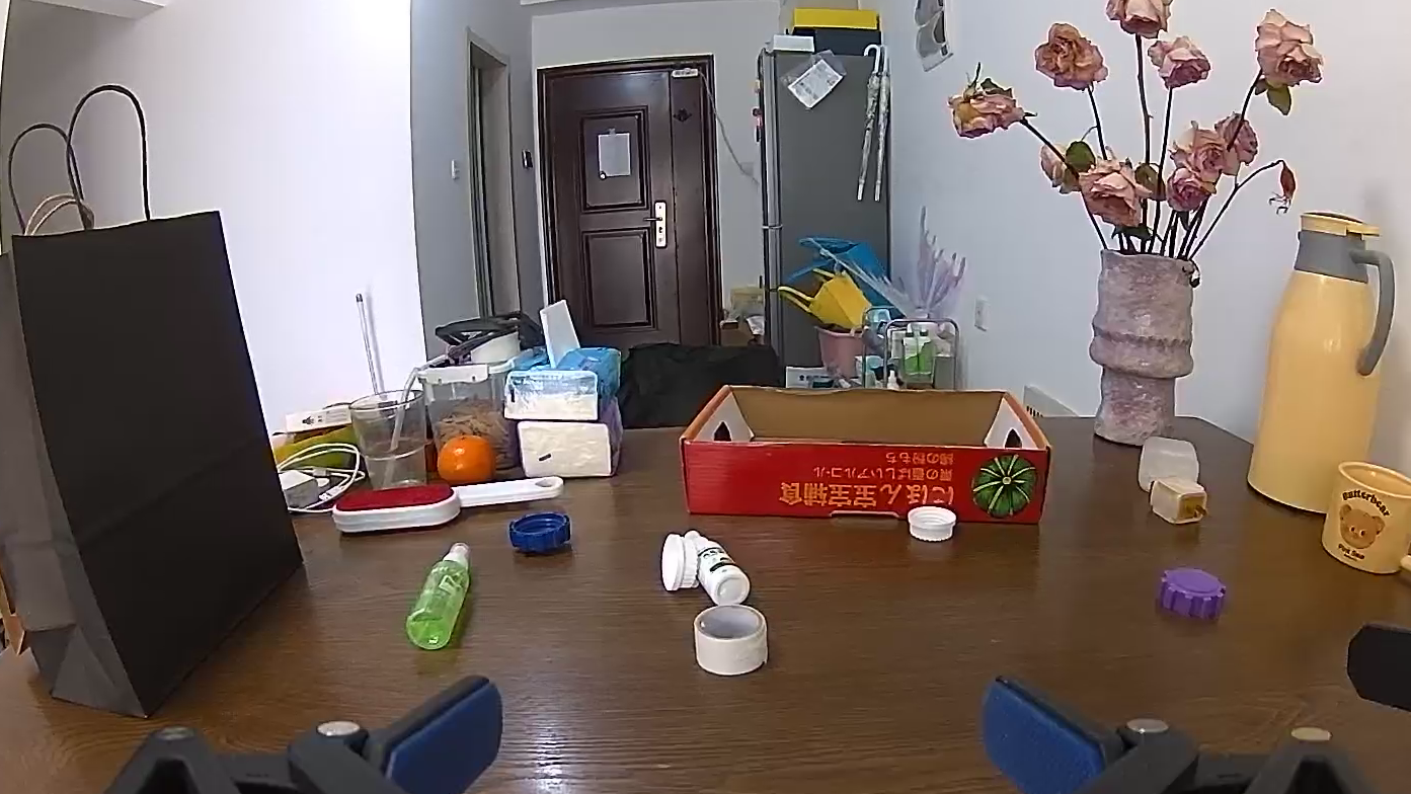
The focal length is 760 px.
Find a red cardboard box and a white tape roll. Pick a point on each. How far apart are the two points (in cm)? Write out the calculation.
Red cardboard box: pixel (762, 449), depth ≈ 66.7 cm
White tape roll: pixel (728, 636), depth ≈ 48.7 cm
Difference in the image plane ≈ 13.5 cm
Depth difference = 66.7 - 48.7 = 18.0 cm
Total distance = √(difference in the image plane² + depth difference²) = √(13.5² + 18.0²) = 22.5 cm
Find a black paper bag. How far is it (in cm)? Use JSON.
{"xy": [132, 508], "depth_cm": 39.3}
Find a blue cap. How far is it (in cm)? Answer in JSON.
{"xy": [543, 531], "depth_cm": 63.2}
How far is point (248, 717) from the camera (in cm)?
40.1
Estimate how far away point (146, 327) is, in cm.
41.3
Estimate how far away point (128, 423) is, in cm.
39.3
